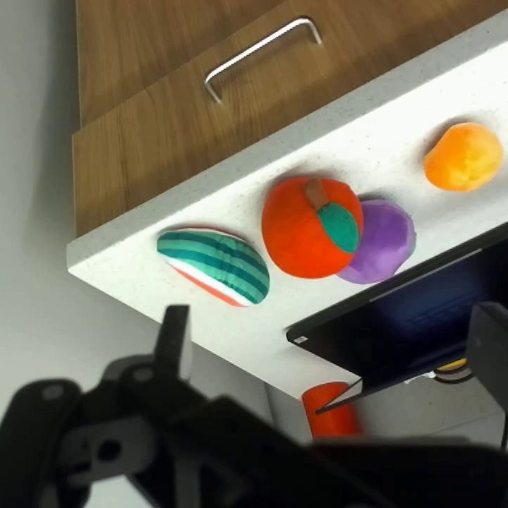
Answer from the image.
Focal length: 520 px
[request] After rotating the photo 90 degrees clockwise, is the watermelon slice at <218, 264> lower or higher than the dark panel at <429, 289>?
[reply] higher
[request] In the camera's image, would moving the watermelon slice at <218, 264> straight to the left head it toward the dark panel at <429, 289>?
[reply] no
